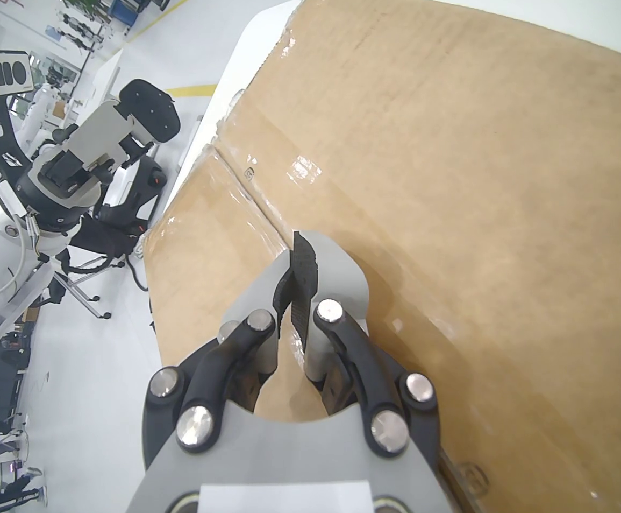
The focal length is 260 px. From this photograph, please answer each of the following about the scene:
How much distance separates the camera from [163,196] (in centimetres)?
205.0

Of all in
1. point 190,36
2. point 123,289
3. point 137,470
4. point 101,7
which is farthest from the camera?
point 101,7

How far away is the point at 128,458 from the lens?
1.57m

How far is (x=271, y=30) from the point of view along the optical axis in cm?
47.3

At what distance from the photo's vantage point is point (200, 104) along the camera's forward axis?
6.451 feet

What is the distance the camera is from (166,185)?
2048mm

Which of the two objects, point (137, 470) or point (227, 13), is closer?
point (137, 470)

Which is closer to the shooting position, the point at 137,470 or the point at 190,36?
the point at 137,470

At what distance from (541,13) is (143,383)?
2.21 m

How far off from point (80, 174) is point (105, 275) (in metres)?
2.83

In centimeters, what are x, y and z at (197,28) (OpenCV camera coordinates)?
(-114.5, -230.9, 236.9)

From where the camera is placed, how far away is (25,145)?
4.161 ft

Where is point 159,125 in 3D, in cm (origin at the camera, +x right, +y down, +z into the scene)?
(-15.6, -13.5, 24.9)

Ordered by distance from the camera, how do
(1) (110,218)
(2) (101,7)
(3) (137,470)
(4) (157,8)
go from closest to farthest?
1. (3) (137,470)
2. (1) (110,218)
3. (4) (157,8)
4. (2) (101,7)

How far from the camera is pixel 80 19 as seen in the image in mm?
4664

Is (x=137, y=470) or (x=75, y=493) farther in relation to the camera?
(x=75, y=493)

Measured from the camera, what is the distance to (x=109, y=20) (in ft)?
14.77

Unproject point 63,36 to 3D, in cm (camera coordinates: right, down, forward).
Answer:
(-550.3, -489.2, 478.0)

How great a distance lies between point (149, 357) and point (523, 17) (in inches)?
83.16

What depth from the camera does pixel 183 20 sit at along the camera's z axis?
2724 mm

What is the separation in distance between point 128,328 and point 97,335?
0.69 m

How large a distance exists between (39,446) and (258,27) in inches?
188.40

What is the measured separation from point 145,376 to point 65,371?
6.331 feet
